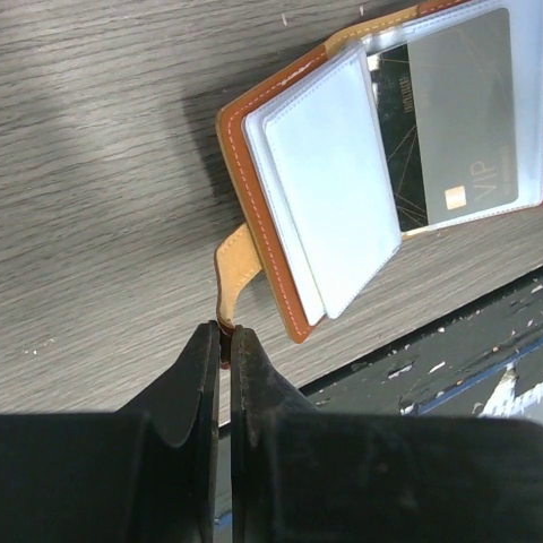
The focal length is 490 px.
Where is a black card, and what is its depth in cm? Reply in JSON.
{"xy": [441, 79], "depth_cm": 18.5}
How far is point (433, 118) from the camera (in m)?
0.191
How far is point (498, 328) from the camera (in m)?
0.327
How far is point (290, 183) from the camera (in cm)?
17.3
